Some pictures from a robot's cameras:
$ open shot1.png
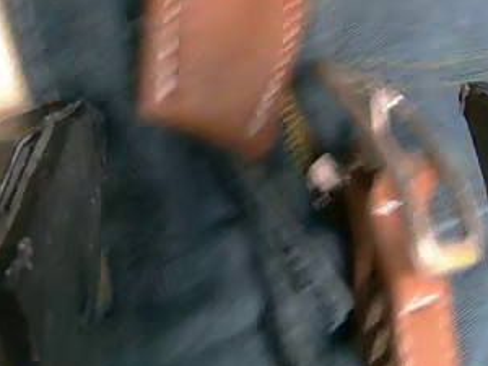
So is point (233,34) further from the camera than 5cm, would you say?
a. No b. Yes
b. Yes

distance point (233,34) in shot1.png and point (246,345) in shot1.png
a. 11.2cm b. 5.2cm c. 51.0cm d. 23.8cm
b. 5.2cm

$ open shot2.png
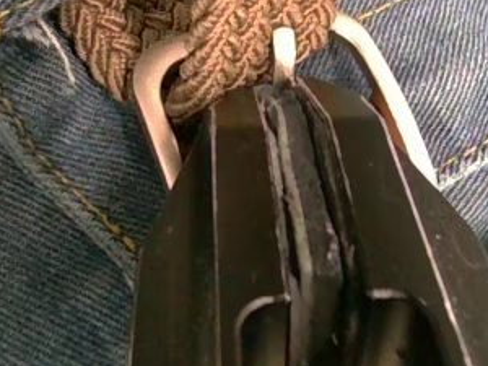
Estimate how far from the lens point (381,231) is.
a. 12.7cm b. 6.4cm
b. 6.4cm

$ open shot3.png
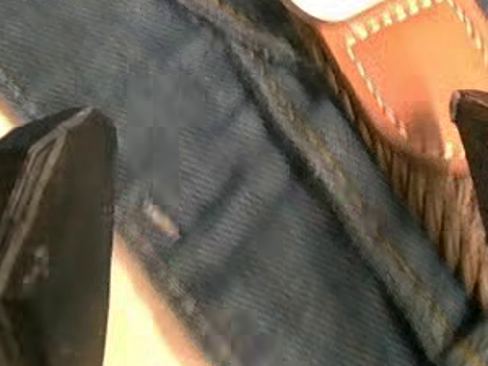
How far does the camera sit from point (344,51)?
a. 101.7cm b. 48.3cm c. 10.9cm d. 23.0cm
c. 10.9cm

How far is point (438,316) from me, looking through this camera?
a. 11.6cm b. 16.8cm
a. 11.6cm

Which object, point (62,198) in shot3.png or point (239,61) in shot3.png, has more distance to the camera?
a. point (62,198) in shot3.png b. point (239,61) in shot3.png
b. point (239,61) in shot3.png

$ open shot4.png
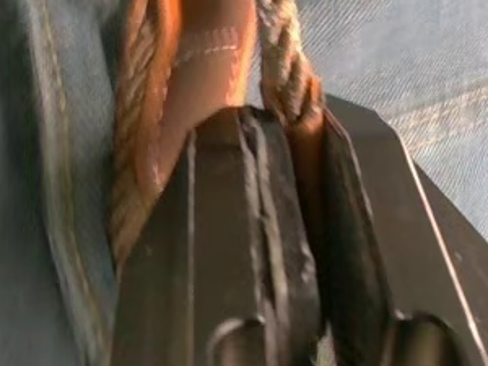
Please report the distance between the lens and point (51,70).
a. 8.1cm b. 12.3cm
b. 12.3cm

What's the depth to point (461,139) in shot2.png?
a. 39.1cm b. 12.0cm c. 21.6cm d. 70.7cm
b. 12.0cm

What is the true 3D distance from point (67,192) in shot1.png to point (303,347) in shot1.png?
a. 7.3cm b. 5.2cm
b. 5.2cm

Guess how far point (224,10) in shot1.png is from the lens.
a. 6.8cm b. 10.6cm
b. 10.6cm

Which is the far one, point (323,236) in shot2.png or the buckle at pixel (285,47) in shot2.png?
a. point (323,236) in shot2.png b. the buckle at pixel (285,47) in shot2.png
b. the buckle at pixel (285,47) in shot2.png

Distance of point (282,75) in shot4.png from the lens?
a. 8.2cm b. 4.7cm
a. 8.2cm

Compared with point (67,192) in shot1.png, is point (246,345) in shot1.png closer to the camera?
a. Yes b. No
b. No

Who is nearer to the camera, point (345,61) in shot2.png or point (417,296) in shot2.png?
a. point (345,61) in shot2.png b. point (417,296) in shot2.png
b. point (417,296) in shot2.png

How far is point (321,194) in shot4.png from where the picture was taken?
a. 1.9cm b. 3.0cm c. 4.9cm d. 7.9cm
d. 7.9cm

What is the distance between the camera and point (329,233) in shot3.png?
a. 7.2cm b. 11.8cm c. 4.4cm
b. 11.8cm

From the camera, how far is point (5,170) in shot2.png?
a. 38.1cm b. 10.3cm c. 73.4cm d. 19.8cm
b. 10.3cm

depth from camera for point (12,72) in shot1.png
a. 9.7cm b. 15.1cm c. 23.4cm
a. 9.7cm

